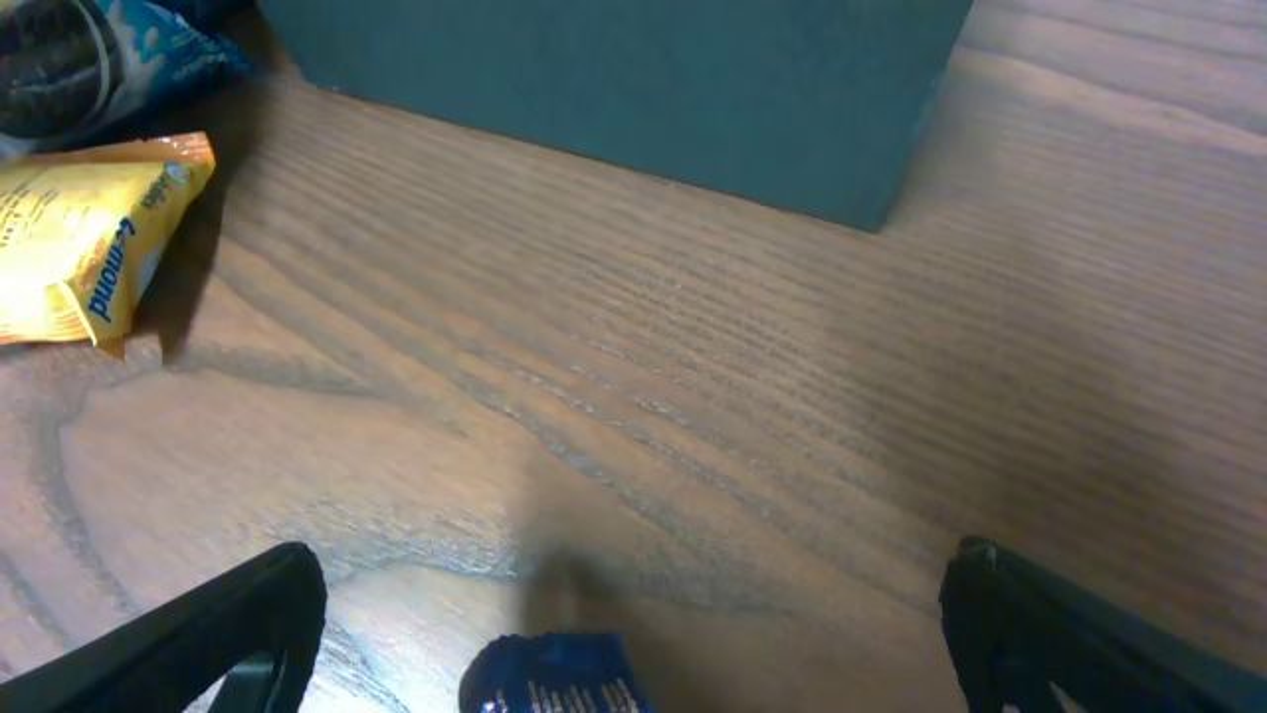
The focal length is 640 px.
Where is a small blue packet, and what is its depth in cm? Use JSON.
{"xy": [557, 672], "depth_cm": 11.8}
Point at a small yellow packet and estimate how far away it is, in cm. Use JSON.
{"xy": [94, 201], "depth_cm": 17.6}
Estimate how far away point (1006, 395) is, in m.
0.16
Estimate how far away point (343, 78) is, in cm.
21.8
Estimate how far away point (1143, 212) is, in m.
0.18
